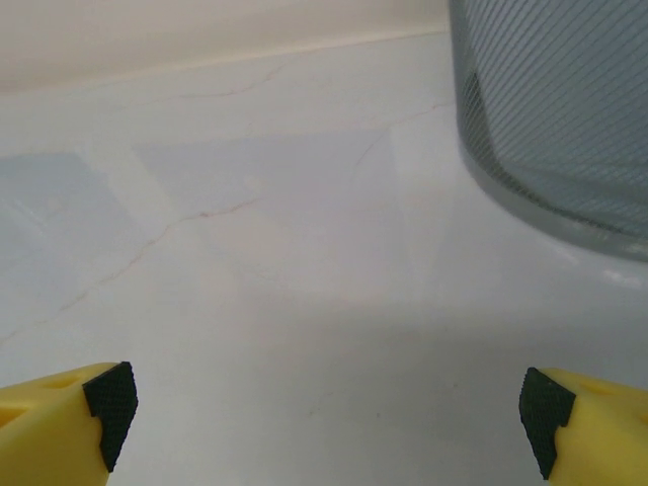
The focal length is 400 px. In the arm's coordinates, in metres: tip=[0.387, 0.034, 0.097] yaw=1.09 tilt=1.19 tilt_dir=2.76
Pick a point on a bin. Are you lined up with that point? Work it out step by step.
Bin: at (567, 112)
Spot straight below the gripper: (376, 464)
Error right in the picture: about 0.093 m
Error up in the picture: about 0.103 m
Picture right, in the arm's axes = (cos(yaw), sin(yaw)) = (cos(1.09), sin(1.09)) = (0.462, 0.887)
Picture up, in the arm's axes = (-sin(yaw), cos(yaw)) = (-0.887, 0.462)
Move = error right * picture right + error up * picture up = 0.093 * (0.462, 0.887) + 0.103 * (-0.887, 0.462) = (-0.048, 0.130) m
Target = tip + move = (0.387, 0.034) + (-0.048, 0.130) = (0.339, 0.164) m
Distance to move = sqrt((-0.048)^2 + 0.130^2) = 0.139 m
Lined up (within 0.02 m)? 0.139 >= 0.02, so no
